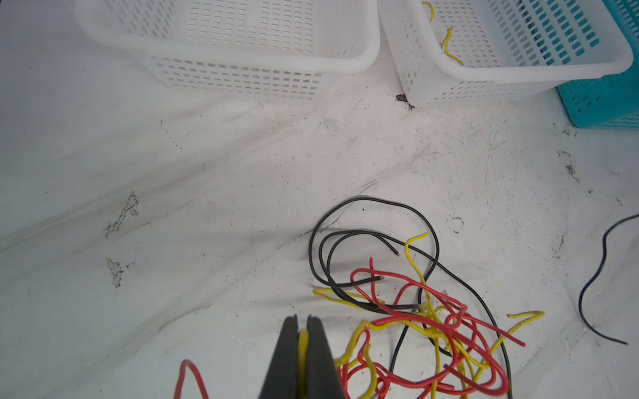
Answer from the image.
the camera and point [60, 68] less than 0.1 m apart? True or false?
false
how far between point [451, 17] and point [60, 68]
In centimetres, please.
55.9
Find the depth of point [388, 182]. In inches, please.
12.7
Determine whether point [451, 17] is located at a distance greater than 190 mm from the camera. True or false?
true
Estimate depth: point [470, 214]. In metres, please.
0.334
